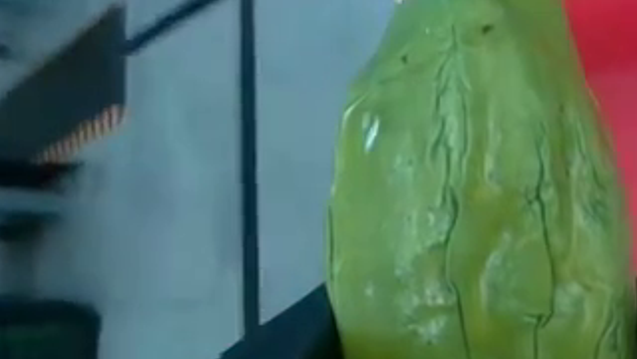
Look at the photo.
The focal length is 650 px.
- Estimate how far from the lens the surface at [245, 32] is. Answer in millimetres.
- 1922 mm
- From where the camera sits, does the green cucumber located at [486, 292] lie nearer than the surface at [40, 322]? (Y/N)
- Y
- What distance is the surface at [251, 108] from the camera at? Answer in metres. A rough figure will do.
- 1.84 m
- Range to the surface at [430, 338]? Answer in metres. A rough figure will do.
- 0.07 m
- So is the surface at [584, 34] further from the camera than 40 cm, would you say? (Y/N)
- N
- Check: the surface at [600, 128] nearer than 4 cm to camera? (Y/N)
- N
